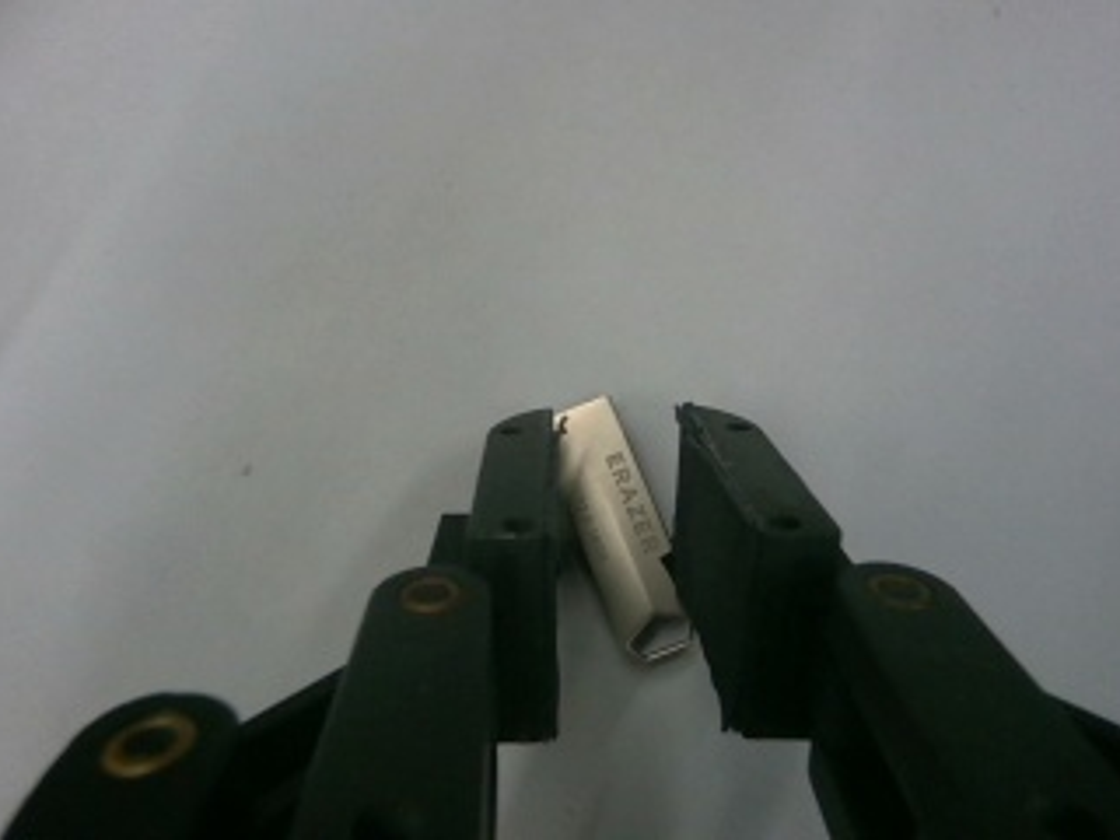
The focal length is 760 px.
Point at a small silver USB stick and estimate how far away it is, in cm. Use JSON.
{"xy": [621, 526], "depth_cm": 9.4}
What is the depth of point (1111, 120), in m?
0.123
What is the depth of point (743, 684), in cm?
7.5
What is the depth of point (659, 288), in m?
0.121
